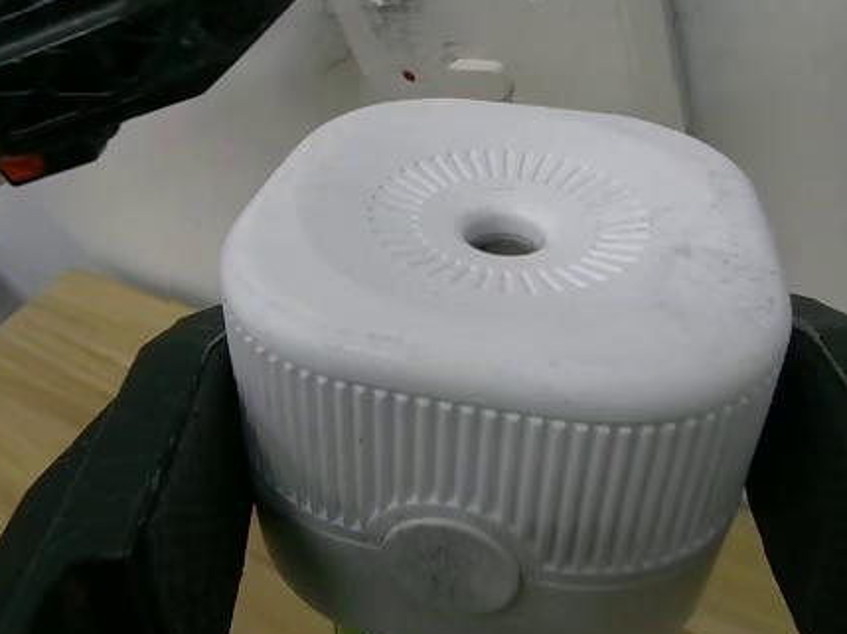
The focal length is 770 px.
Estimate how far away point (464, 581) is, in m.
0.071
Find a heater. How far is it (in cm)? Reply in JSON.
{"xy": [502, 332], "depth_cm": 6.5}
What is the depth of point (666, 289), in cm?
7.2
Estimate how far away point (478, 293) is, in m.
0.071
